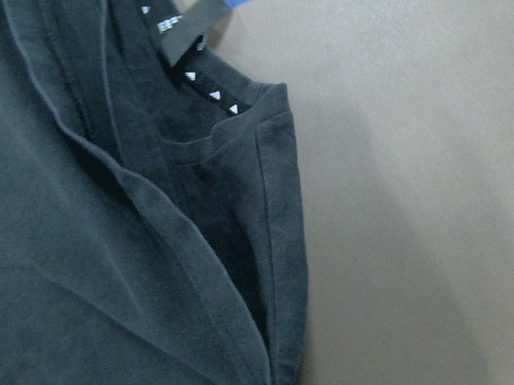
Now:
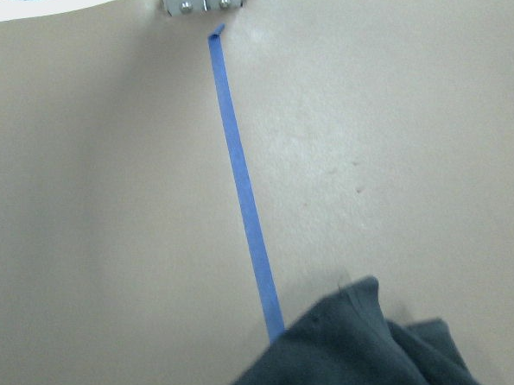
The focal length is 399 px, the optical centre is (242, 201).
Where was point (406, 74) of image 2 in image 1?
out of view
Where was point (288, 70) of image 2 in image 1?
out of view
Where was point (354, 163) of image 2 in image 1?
out of view
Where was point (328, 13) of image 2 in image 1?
out of view
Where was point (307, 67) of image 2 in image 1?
out of view
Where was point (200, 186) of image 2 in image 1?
out of view
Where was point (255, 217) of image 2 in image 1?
out of view
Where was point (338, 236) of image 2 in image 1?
out of view
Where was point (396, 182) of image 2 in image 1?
out of view
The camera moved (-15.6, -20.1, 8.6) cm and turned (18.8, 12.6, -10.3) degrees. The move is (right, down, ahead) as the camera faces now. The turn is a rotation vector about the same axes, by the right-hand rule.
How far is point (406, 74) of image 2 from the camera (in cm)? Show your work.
Same point in image 1: out of view, so can't triangulate
Depth by eye ≈ 31.5 cm
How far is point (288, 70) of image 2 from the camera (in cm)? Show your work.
Same point in image 1: out of view, so can't triangulate
Depth by eye ≈ 31.6 cm
